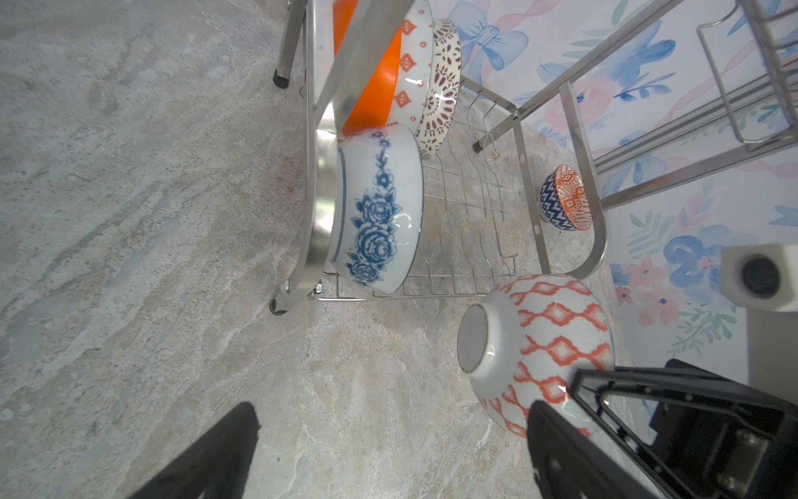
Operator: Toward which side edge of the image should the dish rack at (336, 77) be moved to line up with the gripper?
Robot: right
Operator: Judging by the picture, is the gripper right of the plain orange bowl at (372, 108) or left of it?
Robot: right
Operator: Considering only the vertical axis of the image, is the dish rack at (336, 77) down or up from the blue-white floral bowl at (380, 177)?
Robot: up
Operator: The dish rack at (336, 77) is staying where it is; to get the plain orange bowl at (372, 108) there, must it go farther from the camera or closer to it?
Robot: closer
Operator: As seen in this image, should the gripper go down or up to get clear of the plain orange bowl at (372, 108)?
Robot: down
